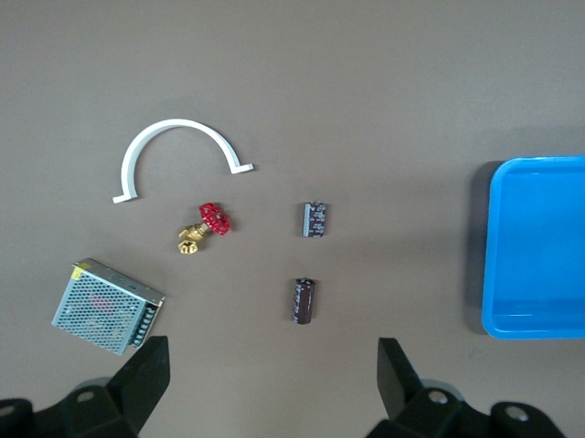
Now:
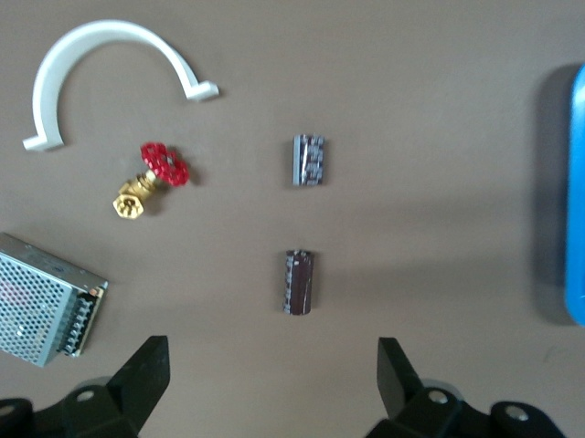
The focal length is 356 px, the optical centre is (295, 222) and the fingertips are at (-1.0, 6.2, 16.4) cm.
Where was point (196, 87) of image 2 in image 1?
[239, 167]
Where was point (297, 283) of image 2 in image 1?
[303, 303]
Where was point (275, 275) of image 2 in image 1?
[287, 295]
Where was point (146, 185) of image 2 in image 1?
[201, 233]
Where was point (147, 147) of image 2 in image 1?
[203, 207]
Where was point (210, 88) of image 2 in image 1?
[248, 167]
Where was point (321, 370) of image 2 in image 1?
[317, 362]
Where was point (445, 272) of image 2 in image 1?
[406, 297]
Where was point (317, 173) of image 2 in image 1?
[320, 230]
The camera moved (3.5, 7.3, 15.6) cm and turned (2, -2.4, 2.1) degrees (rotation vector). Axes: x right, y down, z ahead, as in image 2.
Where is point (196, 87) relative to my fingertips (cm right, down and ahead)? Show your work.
Match in image 1: (239, 167)
Lens distortion: small
Corrected for the turn = (239, 167) rotated by (-2, 2.4, -2.1) degrees = (253, 182)
Disparity in y = 182 - 87 = 95 px
Pixels from centre = 182 - 222 = -40 px
Depth = (focal length * move down - pixels from centre * move ahead) / disparity = (356 * 7.3 - (-40) * 15.6) / 95 = (2598.8 - (-624)) / 95 = 3222.8 / 95 = 33.9 cm
Right of the camera ≈ -9.5 cm
Down from the camera ≈ -13.1 cm
Offset = (right, down, depth) - fingertips = (-9.5, -13.1, 33.9) - (-1.0, 6.2, 16.4) = (-8.5, -19.3, 17.5) cm
Between the fingers? no
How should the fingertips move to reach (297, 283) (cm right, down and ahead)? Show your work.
Match in image 1: (303, 303)
Lens distortion: small
Corrected for the turn = (303, 303) rotated by (-2, 2.4, -2.1) degrees = (321, 316)
Disparity in y = 316 - 283 = 33 px
Pixels from centre = 316 - 222 = 94 px
Depth = (focal length * move down - pixels from centre * move ahead) / disparity = (356 * 7.3 - 94 * 15.6) / 33 = (2598.8 - 1466.4) / 33 = 1132.4 / 33 = 34.3 cm
Right of the camera = (x - centre x) * depth / focal length = (297 - 295) * 34.3 / 356 = 0.2 cm
Down from the camera = (y - centre y) * depth / focal length = (283 - 222) * 34.3 / 356 = 5.9 cm
Offset = (right, down, depth) - fingertips = (0.2, 5.9, 34.3) - (-1.0, 6.2, 16.4) = (1.2, -0.3, 17.9) cm
Between the fingers? no
